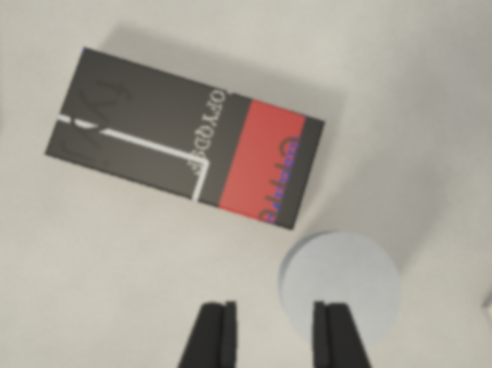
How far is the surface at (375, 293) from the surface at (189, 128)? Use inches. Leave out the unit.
2.8

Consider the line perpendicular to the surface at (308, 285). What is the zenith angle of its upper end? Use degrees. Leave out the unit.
0

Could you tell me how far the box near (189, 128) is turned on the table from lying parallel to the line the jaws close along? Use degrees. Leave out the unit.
17

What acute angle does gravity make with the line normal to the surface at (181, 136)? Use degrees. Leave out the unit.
0

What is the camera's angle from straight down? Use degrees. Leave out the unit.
4

